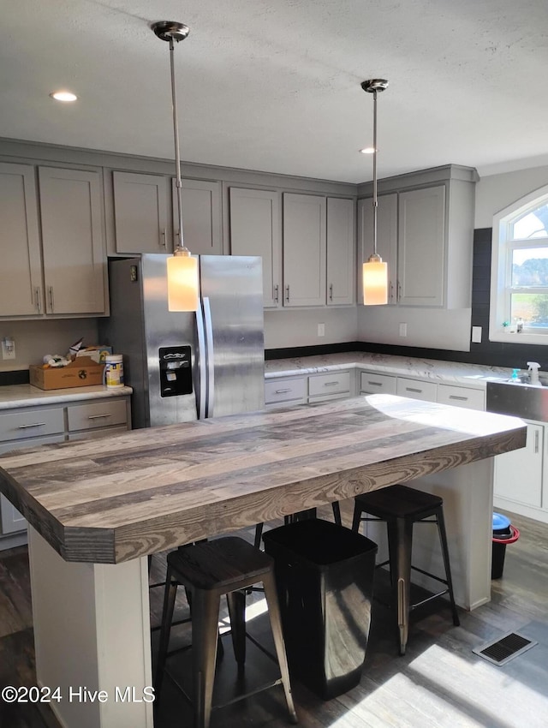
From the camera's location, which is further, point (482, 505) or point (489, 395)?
point (489, 395)

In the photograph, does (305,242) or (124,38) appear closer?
(124,38)

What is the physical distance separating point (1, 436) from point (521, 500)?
320 centimetres

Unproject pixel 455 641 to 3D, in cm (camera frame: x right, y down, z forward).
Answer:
(76, 116, 247)

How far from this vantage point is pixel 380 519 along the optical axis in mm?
2508

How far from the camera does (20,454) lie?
2.06 metres

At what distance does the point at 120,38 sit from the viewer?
204cm

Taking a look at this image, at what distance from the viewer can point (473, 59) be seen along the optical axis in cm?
226

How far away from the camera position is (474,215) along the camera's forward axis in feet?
14.8

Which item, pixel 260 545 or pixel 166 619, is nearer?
pixel 166 619

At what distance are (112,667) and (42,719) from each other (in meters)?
0.61

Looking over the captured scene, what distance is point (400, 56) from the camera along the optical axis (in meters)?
2.22

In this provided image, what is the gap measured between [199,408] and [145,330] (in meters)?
0.62

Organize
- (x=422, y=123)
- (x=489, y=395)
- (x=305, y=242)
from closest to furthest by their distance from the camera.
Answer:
(x=422, y=123) < (x=489, y=395) < (x=305, y=242)

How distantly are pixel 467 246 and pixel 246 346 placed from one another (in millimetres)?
1908

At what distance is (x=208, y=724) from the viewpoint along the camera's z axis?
1834 millimetres

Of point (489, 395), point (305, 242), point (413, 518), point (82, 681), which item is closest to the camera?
point (82, 681)

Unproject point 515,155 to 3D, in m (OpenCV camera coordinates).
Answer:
(1.62, -1.40, 3.96)

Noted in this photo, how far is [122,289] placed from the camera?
3754 millimetres

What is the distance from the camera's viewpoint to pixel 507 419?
2.61 metres

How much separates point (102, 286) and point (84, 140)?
897mm

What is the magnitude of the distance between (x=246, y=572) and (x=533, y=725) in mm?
1110

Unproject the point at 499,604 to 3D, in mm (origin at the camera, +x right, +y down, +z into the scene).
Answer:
(1056, 1124, 2760)
